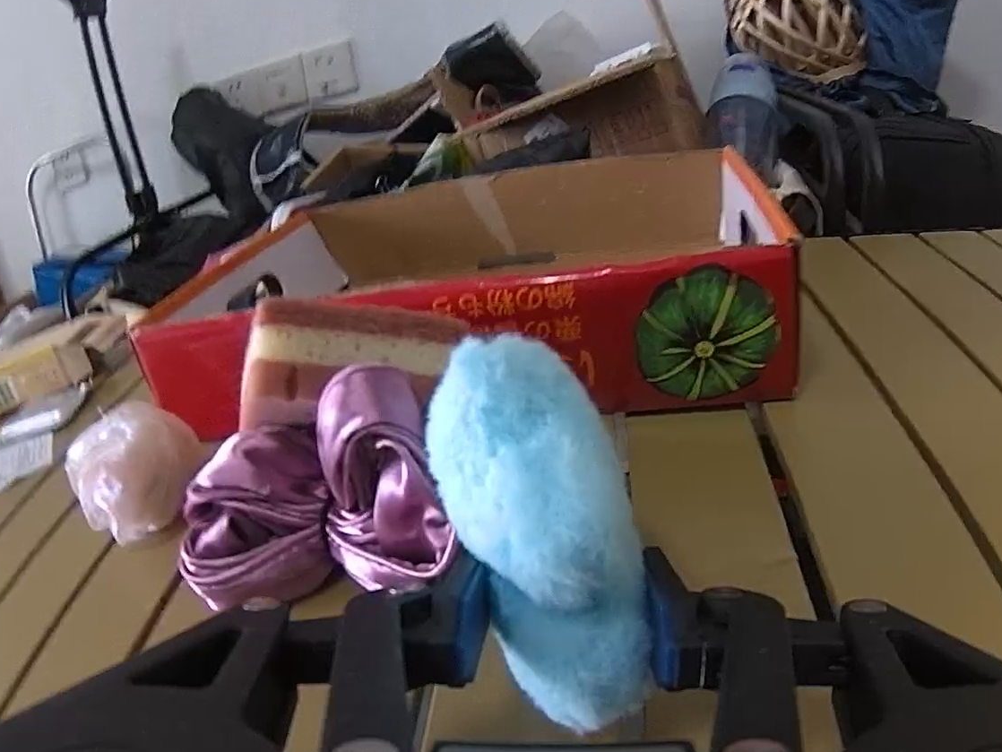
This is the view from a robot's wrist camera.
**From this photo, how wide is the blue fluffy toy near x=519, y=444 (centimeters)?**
2.8 centimeters

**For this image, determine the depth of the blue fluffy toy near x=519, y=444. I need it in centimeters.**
11.1 centimeters

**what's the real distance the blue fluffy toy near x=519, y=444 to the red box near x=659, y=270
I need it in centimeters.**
16.0 centimeters

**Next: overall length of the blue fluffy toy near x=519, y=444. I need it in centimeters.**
7.6 centimeters

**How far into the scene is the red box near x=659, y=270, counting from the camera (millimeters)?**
254 millimeters

